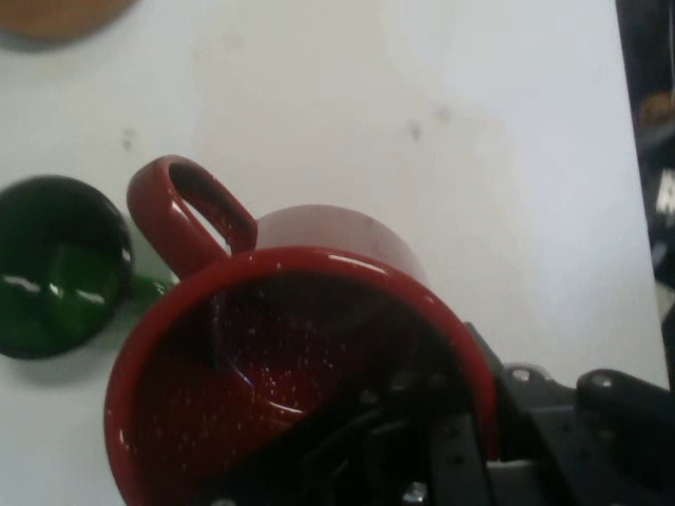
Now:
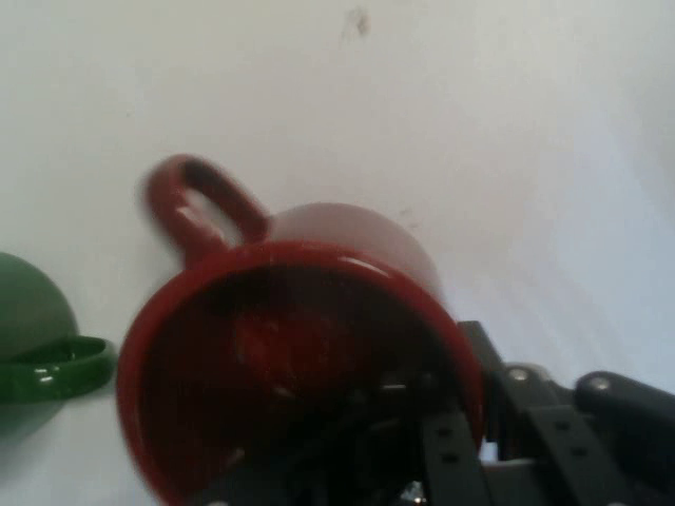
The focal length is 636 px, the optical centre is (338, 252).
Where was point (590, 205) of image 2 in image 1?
[544, 277]
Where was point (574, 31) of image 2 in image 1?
[554, 164]
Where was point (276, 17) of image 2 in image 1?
[365, 112]
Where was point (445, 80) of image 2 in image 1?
[465, 176]
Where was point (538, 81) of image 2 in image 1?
[525, 190]
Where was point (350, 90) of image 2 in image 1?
[402, 167]
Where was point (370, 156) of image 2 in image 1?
[405, 212]
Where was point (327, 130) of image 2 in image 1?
[380, 189]
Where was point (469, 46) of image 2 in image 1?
[485, 159]
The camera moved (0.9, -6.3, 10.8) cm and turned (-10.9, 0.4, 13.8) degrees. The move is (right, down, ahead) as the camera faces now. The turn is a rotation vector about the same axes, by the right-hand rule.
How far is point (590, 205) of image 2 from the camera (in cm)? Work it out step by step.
Same point in image 1: (544, 277)
Lens distortion: small
Corrected for the turn = (544, 277) rotated by (10.9, -0.4, -13.8) degrees = (528, 106)
Disparity in y = 106 - 205 = -99 px
Pixels from centre = 106 - 252 = -146 px
Depth = (focal length * move down - pixels from centre * move ahead) / disparity = (636 * (-6.3) - (-146) * 10.8) / (-99) = (-4006.8 - (-1576.8)) / (-99) = -2430 / (-99) = 24.5 cm
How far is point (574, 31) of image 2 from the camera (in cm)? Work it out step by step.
Same point in image 1: (554, 164)
Lens distortion: small
Corrected for the turn = (554, 164) rotated by (10.9, -0.4, -13.8) degrees = (517, -15)
Disparity in x = 517 - 574 = -57 px
Pixels from centre = 517 - 338 = 179 px
Depth = (focal length * move right - pixels from centre * move ahead) / disparity = (636 * 0.9 - 179 * 10.8) / (-57) = (572.4 - 1933.2) / (-57) = -1360.8 / (-57) = 23.9 cm
